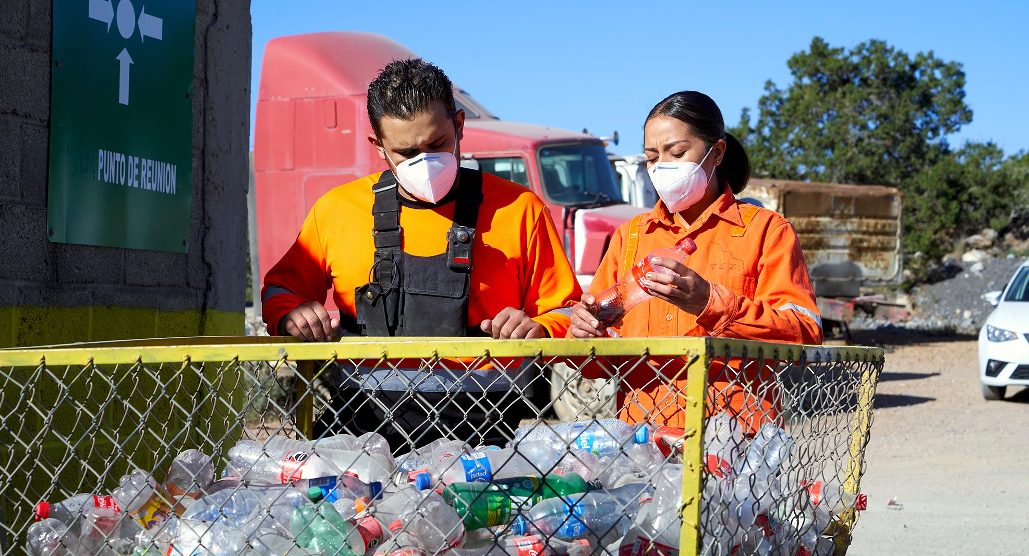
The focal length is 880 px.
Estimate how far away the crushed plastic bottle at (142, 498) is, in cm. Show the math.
Endpoints: (122, 476), (163, 521)
Real size ≈ 15.1 cm
Size in the image = √((163 − 122)² + (521 − 476)²) = 61 px
Distance = focal length × real size / size in the image = 880 × 15.1 / 61 = 217.8 cm
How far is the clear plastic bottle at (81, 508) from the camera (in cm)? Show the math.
Endpoints: (34, 517), (117, 501)
Real size ≈ 20.6 cm
Size in the image = √((117 − 34)² + (517 − 501)²) = 85 px
Distance = focal length × real size / size in the image = 880 × 20.6 / 85 = 213.3 cm
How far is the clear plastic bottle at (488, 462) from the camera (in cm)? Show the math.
Endpoints: (434, 470), (559, 454)
Real size ≈ 30.4 cm
Size in the image = √((559 − 434)² + (470 − 454)²) = 126 px
Distance = focal length × real size / size in the image = 880 × 30.4 / 126 = 212.3 cm
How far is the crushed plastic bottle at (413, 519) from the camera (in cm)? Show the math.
Endpoints: (378, 503), (461, 544)
Real size ≈ 19.6 cm
Size in the image = √((461 − 378)² + (544 − 503)²) = 93 px
Distance = focal length × real size / size in the image = 880 × 19.6 / 93 = 185.5 cm
